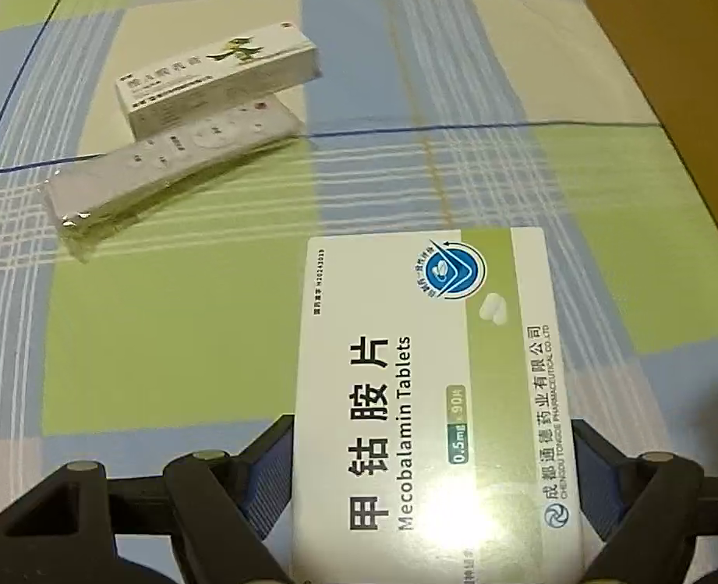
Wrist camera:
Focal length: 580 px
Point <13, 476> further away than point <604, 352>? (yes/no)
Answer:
No
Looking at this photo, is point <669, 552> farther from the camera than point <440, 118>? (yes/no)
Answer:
No
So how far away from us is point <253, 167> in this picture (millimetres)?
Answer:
Roughly 323 mm.
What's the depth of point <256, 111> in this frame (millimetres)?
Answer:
Around 332 mm.
